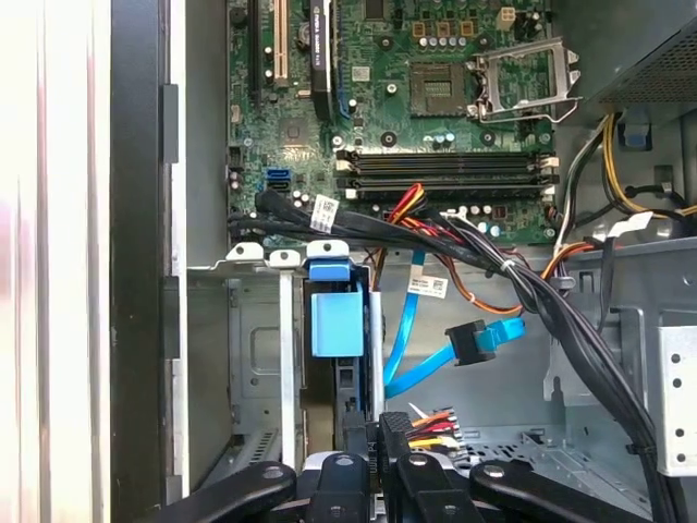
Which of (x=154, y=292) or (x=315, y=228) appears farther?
(x=315, y=228)

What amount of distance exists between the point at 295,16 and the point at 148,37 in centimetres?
19.3

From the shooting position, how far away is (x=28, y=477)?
0.329m

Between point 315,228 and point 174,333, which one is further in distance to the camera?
point 315,228

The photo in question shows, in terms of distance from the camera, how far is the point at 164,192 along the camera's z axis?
0.548ft

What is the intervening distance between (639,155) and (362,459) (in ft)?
1.132

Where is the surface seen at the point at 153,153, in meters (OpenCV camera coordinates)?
(-0.073, -0.043, 0.163)

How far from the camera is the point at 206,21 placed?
0.893ft

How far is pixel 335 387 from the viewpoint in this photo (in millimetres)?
182

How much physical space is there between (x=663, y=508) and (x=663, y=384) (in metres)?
0.066

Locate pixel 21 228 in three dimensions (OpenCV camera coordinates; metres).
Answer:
(-0.256, -0.030, 0.337)

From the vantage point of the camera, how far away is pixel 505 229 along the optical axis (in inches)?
12.69

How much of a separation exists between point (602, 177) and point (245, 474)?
12.29 inches

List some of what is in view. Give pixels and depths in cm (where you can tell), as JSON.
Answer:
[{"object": "disk", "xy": [335, 323], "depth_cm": 17.8}, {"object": "blue cable", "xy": [405, 330]}]

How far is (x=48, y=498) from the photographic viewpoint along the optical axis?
32.8 cm

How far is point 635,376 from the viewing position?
23.6 cm

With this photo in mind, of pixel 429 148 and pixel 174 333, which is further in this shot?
pixel 429 148

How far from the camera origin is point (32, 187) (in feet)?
1.110
